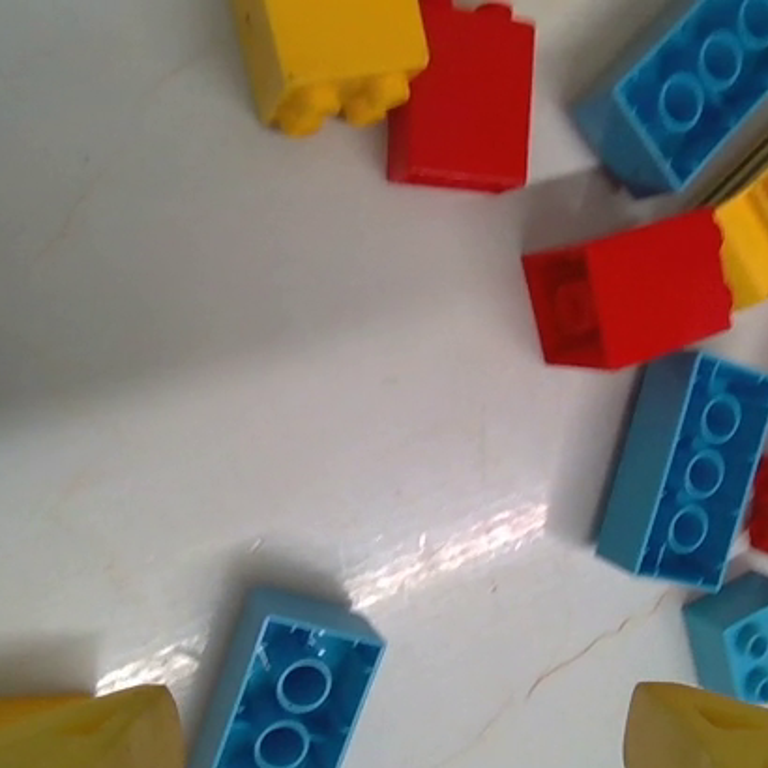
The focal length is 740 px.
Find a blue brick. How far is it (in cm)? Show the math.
Location: (281, 731)
Opposite edges: (204, 712), (341, 762)
Span in the image = sqrt((341 - 204)**2 + (762 - 712)**2) = 146 px
Real span ~ 3.6 cm
Depth = focal length * real span / span in the image = 740 * 3.6 / 146 = 18.2 cm
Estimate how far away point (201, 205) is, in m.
0.171
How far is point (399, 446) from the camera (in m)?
0.197
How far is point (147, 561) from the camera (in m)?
0.180
